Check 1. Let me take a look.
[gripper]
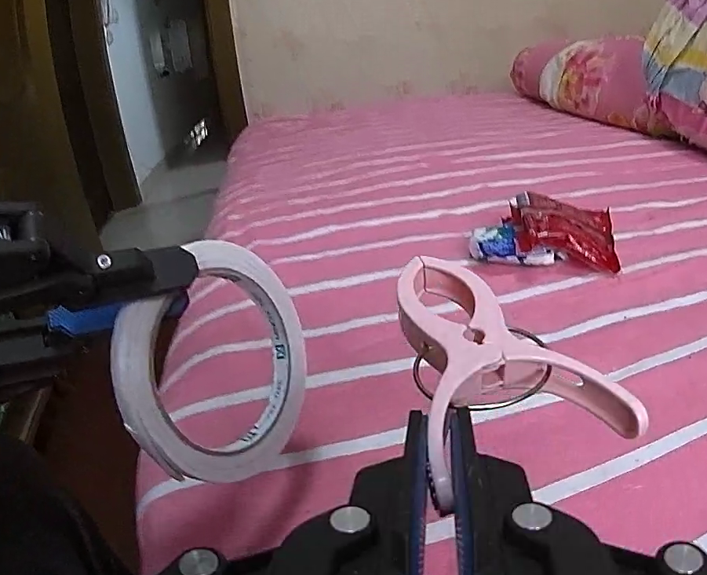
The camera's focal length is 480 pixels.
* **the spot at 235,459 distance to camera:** 184 millimetres
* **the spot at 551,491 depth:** 224 millimetres
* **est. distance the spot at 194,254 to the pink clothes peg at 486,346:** 115 millimetres
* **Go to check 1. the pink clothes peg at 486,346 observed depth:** 133 millimetres
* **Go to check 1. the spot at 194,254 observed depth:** 182 millimetres
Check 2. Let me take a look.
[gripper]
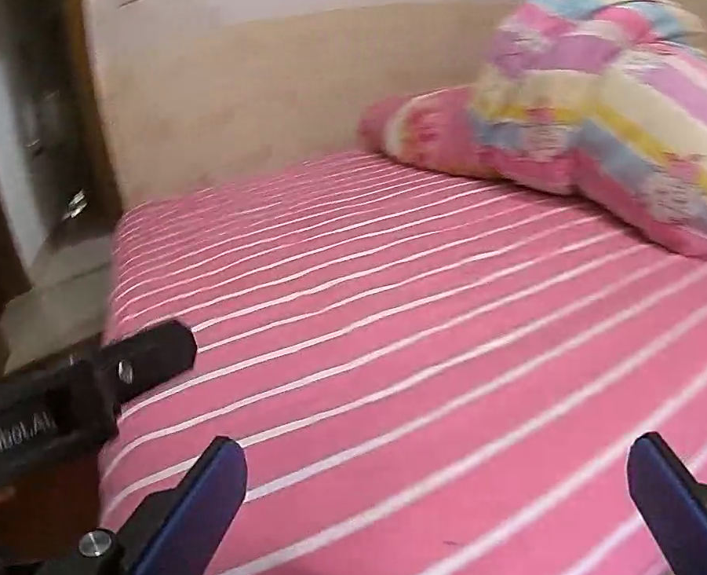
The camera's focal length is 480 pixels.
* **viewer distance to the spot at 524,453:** 377 millimetres
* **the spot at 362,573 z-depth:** 310 millimetres
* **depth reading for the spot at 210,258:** 908 millimetres
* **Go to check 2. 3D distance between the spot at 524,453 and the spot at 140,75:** 1793 millimetres
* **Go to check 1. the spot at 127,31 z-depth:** 2784 millimetres
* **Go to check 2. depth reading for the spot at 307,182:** 1313 millimetres
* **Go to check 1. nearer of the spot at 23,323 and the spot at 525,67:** the spot at 23,323
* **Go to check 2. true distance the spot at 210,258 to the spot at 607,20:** 858 millimetres
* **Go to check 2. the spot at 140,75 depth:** 1570 millimetres
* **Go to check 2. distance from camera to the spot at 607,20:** 679 millimetres
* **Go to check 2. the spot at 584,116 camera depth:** 727 millimetres
